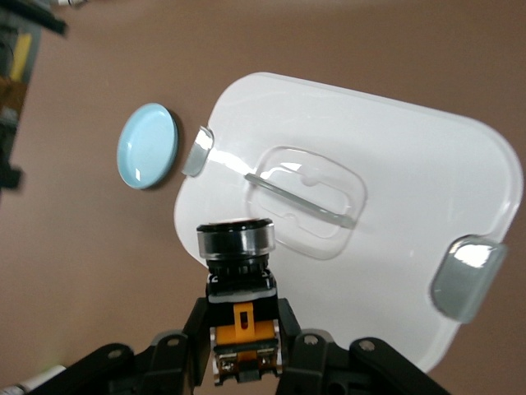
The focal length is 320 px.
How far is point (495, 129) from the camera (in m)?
0.370
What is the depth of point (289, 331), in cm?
12.5
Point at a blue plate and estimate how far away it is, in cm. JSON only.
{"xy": [146, 150], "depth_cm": 67.5}
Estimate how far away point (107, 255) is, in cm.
70.7
